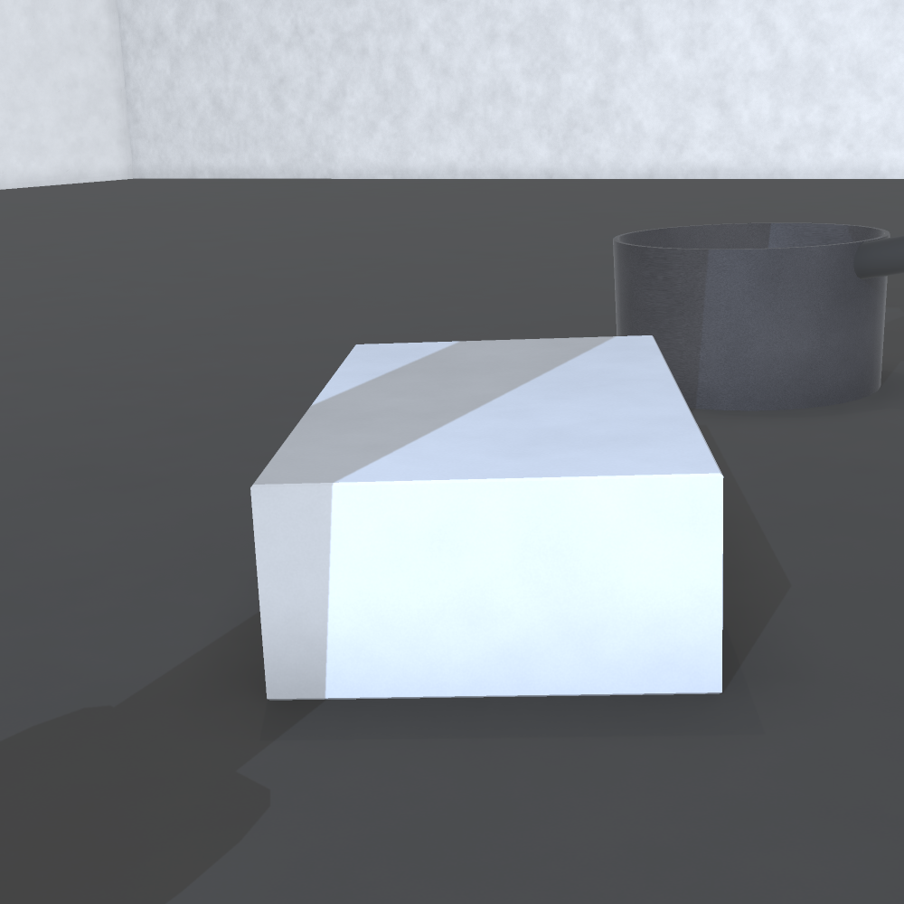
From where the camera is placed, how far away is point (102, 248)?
2.047m

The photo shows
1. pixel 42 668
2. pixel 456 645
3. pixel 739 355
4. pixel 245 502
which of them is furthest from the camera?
pixel 739 355

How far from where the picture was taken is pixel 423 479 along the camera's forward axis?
1.404 ft

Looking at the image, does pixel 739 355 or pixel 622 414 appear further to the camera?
pixel 739 355

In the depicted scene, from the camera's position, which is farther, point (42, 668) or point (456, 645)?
point (42, 668)

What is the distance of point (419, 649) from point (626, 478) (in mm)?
84

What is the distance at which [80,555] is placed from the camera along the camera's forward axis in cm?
60.5

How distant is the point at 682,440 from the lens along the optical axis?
18.21 inches

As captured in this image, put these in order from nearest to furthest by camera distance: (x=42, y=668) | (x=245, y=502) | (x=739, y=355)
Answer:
1. (x=42, y=668)
2. (x=245, y=502)
3. (x=739, y=355)

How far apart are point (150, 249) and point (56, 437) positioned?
1.217m

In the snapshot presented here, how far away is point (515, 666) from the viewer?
43.9cm

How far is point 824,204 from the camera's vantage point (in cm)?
227.8

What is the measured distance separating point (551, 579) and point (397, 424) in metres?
0.101

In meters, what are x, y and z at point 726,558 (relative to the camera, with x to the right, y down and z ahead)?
(0.111, 0.043, 0.566)

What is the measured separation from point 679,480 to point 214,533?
272mm

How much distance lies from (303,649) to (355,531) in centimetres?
4.3

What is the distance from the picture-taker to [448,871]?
1.127 ft

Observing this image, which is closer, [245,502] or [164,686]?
[164,686]

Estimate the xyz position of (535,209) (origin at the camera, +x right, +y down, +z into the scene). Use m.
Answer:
(0.146, -0.422, 2.440)

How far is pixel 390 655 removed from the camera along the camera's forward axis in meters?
0.441

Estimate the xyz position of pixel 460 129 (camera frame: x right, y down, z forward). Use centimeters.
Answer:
(2.2, -80.8, 351.2)

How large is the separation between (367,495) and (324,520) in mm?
16

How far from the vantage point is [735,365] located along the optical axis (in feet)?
2.693
